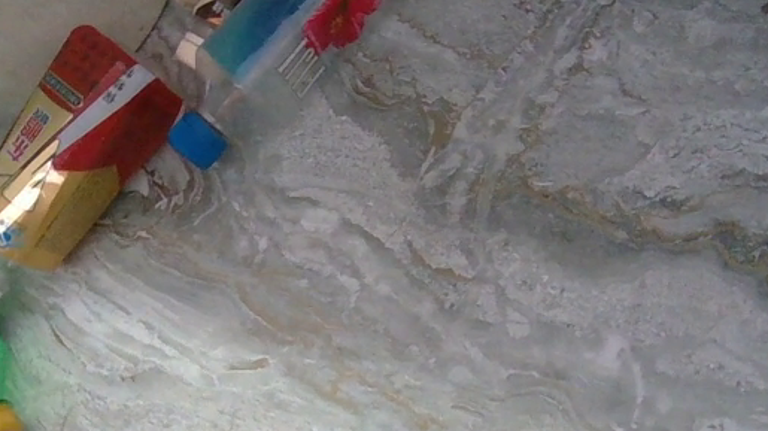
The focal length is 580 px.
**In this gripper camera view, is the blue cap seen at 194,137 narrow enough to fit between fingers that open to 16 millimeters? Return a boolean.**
False

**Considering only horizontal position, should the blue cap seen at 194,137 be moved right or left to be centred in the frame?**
right

